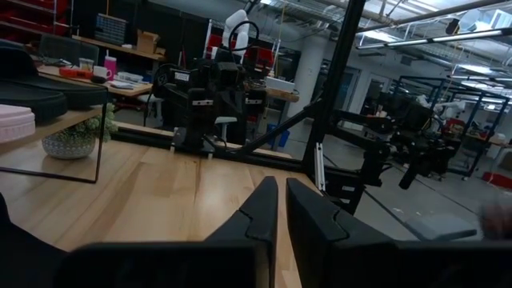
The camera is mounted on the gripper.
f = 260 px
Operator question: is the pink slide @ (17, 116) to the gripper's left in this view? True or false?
True.

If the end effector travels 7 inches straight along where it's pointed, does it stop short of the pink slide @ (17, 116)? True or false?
False.

